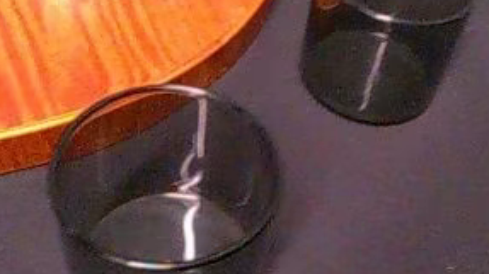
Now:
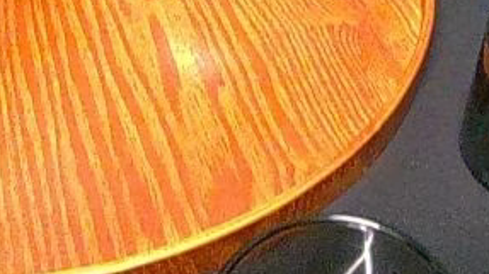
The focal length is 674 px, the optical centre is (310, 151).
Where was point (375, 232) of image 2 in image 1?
[206, 99]
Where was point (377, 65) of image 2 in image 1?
out of view
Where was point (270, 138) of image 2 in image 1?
[128, 49]
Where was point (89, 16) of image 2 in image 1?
out of view
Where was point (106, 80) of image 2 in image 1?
out of view
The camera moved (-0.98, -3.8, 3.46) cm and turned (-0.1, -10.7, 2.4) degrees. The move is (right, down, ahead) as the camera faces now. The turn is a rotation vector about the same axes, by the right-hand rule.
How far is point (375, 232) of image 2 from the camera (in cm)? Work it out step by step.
Same point in image 1: (206, 99)
Lens distortion: small
With the camera's turn undone = (206, 99) rotated by (0.1, 10.7, -2.4) degrees = (331, 100)
Disparity in y = 100 - 232 = -132 px
Pixels from centre = 100 - 151 = -51 px
Depth = (focal length · move down - pixels from centre · move ahead) / disparity = (674 · (-3.8) - (-51) · 3.46) / (-132) = (-2561.2 - (-176.46)) / (-132) = -2384.74 / (-132) = 18.1 cm
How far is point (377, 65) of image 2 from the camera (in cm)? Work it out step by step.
Same point in image 1: out of view, so can't triangulate
Estimated depth ≈ 29.4 cm
